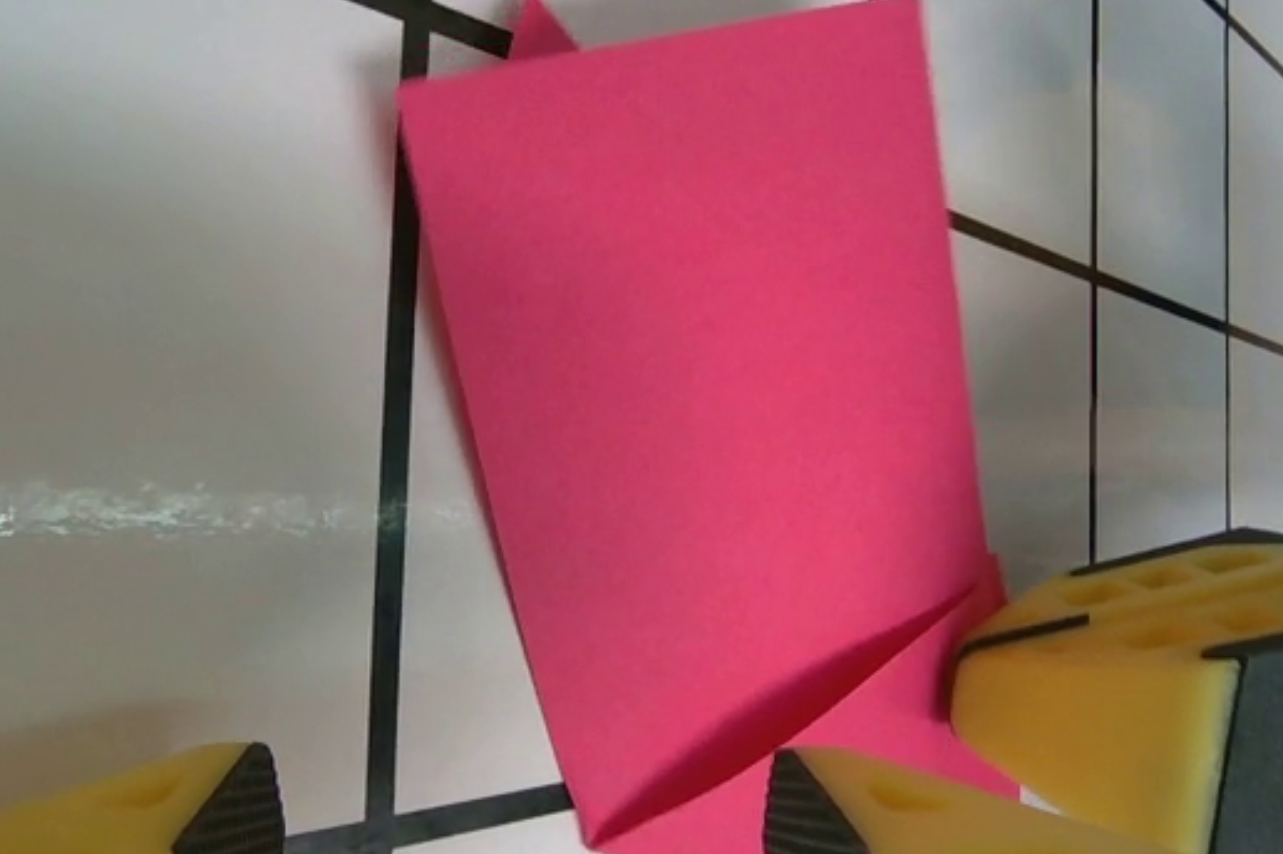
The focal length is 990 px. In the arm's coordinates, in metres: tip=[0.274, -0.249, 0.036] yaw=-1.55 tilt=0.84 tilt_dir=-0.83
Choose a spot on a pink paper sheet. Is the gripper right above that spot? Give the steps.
Pink paper sheet: pixel (688, 229)
Going straight down, the gripper lands at: (370, 733)
Offset right in the image ≈ 0.042 m
Offset up in the image ≈ 0.064 m
Image right, in the arm's axes = (cos(yaw), sin(yaw)) = (cos(-1.55), sin(-1.55)) = (0.021, -1.000)
Image up, in the arm's axes = (-sin(yaw), cos(yaw)) = (1.000, 0.021)
Move = offset right × image right + offset up × image up = 0.042 × (0.021, -1.000) + 0.064 × (1.000, 0.021) = (0.065, -0.041) m
New position = tip + move = (0.274, -0.249) + (0.065, -0.041) = (0.339, -0.290) m
Length of the move = √(0.065² + (-0.041)²) = 0.077 m
Lined up (within 0.02 m)? 0.077 ≥ 0.02, so no
